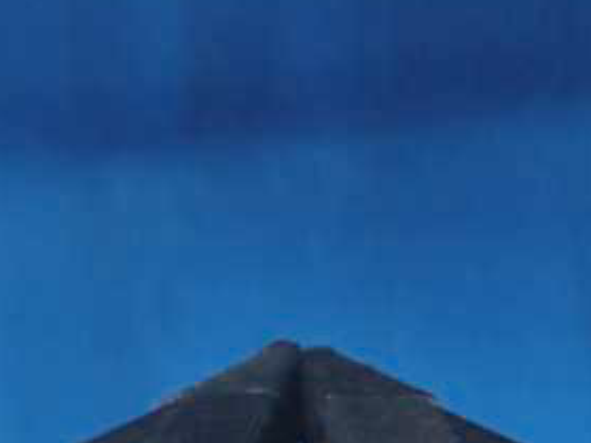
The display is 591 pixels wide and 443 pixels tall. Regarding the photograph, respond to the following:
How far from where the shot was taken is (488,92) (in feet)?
0.889

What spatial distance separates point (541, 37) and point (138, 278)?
3.60 inches

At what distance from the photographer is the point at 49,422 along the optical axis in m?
0.268

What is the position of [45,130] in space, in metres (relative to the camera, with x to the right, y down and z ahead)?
(-0.049, -0.018, 0.272)

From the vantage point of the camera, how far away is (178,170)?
271 millimetres

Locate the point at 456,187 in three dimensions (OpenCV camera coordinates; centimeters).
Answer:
(3.1, -0.7, 27.0)

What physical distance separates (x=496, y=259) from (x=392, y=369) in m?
0.029

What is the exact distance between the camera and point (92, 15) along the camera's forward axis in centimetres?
27.4

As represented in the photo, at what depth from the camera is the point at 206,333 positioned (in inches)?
10.56

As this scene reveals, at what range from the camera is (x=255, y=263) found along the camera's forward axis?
26.9 cm

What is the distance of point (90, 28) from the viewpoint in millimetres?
274

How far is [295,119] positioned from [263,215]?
0.020 meters

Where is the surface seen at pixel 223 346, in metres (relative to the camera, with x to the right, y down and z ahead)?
(-0.014, 0.024, 0.268)

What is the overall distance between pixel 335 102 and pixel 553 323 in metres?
0.060

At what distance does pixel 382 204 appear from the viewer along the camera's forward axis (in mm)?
270

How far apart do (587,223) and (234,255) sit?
6.9 centimetres

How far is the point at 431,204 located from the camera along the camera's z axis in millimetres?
269
